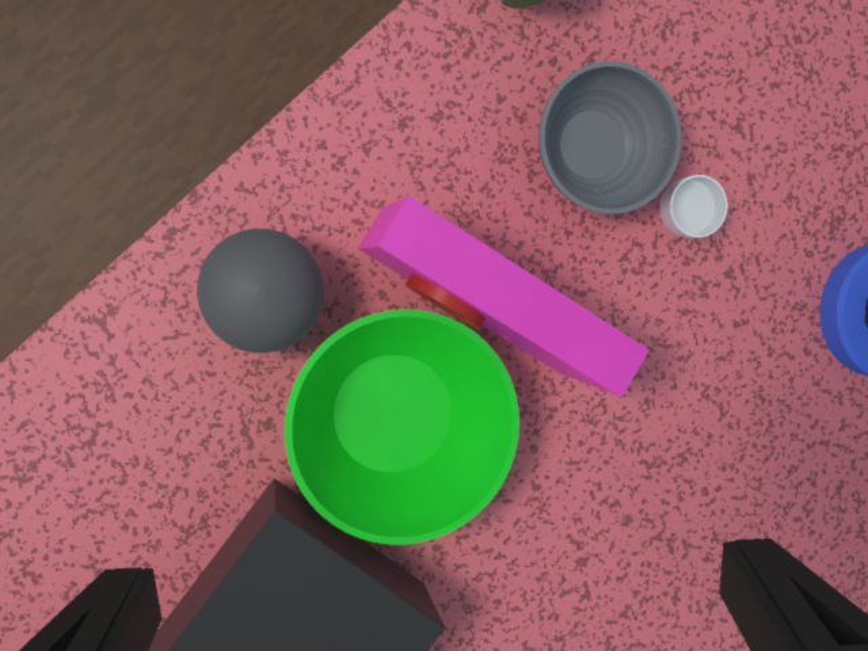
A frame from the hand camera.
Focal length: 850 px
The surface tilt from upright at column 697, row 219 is 90 degrees.
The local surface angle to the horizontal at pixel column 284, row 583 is 0 degrees.
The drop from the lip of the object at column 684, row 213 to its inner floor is 1.2 cm.
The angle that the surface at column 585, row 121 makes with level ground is 0 degrees.
